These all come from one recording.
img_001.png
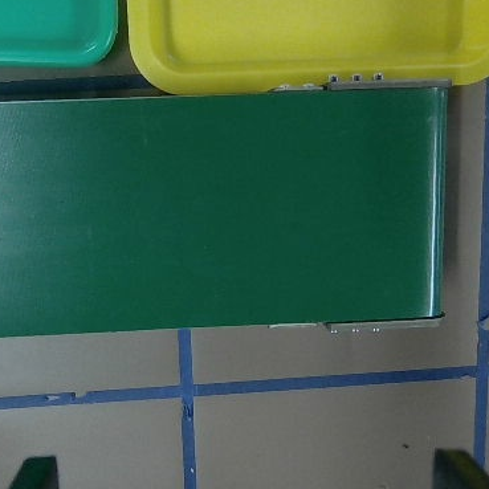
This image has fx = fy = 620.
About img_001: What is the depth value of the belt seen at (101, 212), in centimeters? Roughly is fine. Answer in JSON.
{"result_cm": 39}
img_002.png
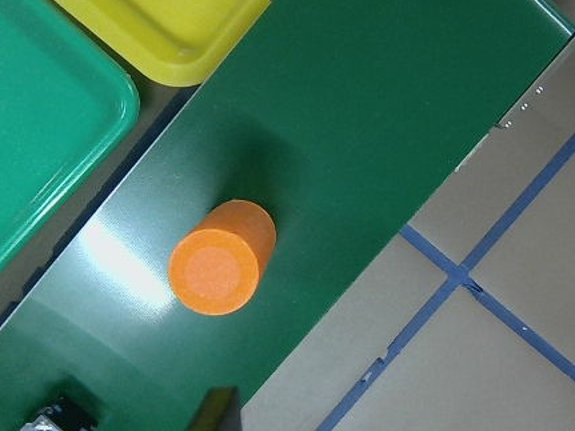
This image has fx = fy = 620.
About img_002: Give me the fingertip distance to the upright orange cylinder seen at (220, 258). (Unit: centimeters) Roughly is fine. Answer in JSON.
{"result_cm": 18}
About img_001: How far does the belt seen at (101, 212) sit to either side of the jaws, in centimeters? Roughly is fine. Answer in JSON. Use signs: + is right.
{"right_cm": -7}
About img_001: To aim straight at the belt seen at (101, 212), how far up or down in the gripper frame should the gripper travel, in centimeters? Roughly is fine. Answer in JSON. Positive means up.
{"up_cm": 6}
